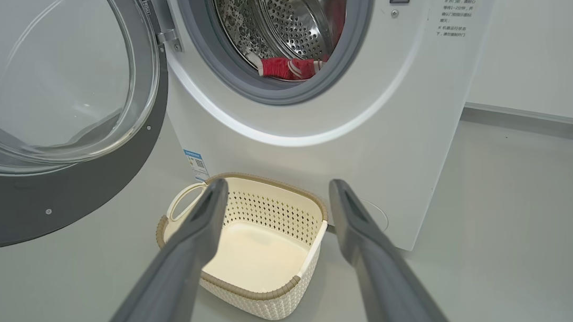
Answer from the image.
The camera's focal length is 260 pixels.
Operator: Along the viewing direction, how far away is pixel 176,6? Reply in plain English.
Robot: The depth of pixel 176,6 is 44.2 centimetres.
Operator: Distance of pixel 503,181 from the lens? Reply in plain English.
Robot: The depth at pixel 503,181 is 69.0 centimetres.
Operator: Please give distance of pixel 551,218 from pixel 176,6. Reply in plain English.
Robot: The estimated distance from pixel 176,6 to pixel 551,218 is 87.3 centimetres.
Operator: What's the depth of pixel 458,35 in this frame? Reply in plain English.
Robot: Pixel 458,35 lies at roughly 29.4 centimetres from the camera.
